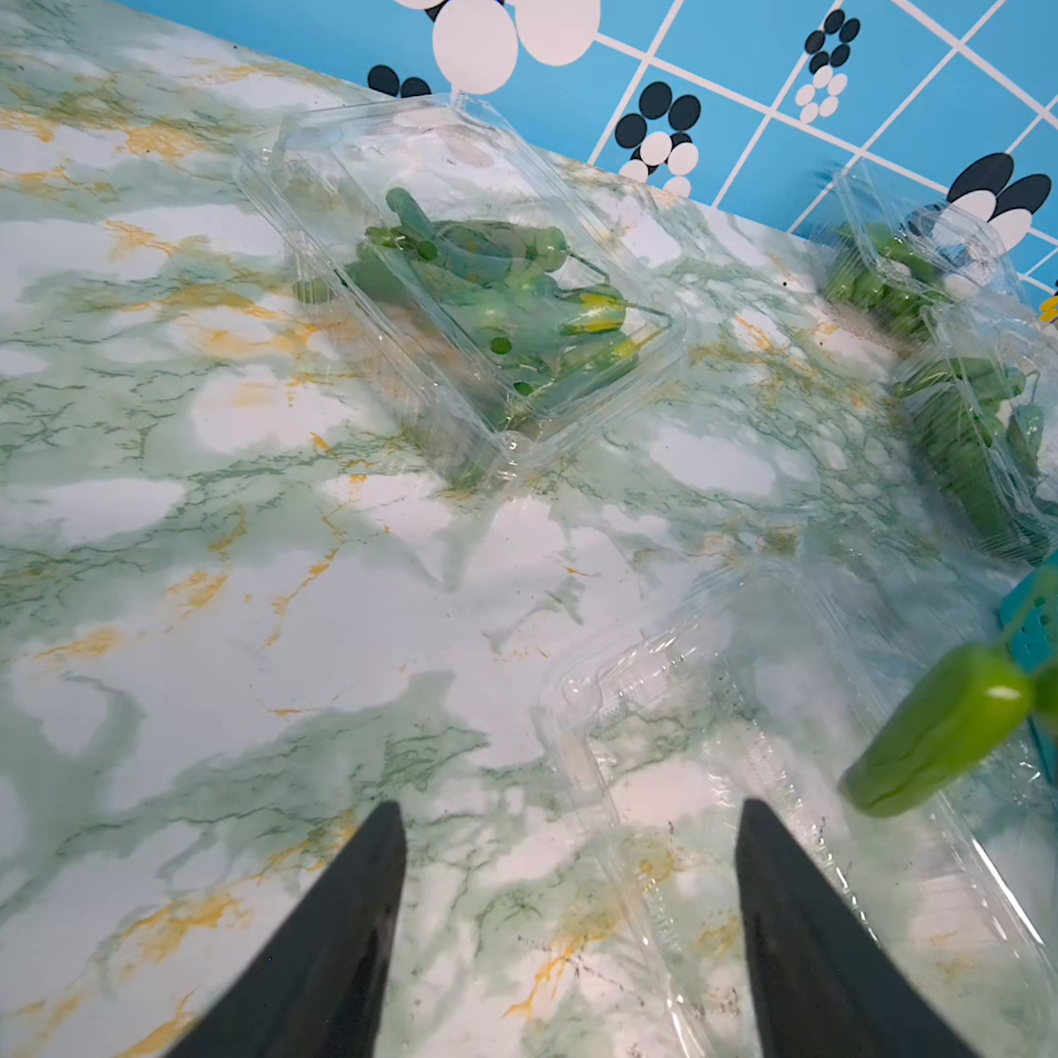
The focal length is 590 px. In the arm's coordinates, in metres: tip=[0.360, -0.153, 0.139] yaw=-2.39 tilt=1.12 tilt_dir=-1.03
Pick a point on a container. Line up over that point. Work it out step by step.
Container: at (470, 288)
Spot straight below the gripper: (402, 886)
Offset right in the image ≈ -0.014 m (as if seen from straight overhead; perspective puts the point's pixel right of the landing spot)
Offset up in the image ≈ 0.199 m
Image right, in the arm's axes = (cos(yaw), sin(yaw)) = (cos(-2.39), sin(-2.39)) = (-0.731, -0.683)
Image up, in the arm's axes = (-sin(yaw), cos(yaw)) = (0.683, -0.731)
Move = offset right × image right + offset up × image up = -0.014 × (-0.731, -0.683) + 0.199 × (0.683, -0.731) = (0.146, -0.136) m
Target = tip + move = (0.360, -0.153) + (0.146, -0.136) = (0.506, -0.289) m
Length of the move = √(0.146² + (-0.136)²) = 0.200 m
Lined up before moving (within 0.02 m)? 0.200 ≥ 0.02, so no
